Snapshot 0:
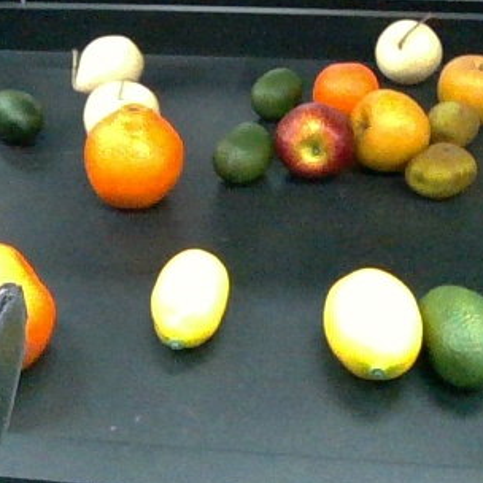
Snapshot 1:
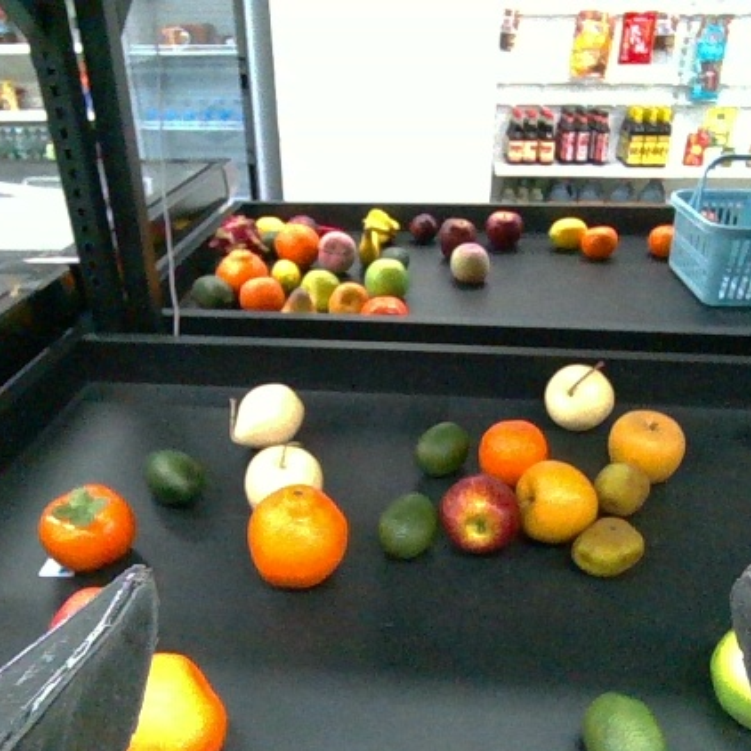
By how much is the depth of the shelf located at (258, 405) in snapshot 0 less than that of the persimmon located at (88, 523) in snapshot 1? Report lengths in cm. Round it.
23 cm
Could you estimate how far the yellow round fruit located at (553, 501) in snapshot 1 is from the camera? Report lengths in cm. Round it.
72 cm
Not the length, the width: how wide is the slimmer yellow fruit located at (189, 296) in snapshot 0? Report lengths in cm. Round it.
6 cm
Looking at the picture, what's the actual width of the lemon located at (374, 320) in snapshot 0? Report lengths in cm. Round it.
7 cm
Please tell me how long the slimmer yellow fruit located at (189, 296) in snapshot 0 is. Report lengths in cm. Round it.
8 cm
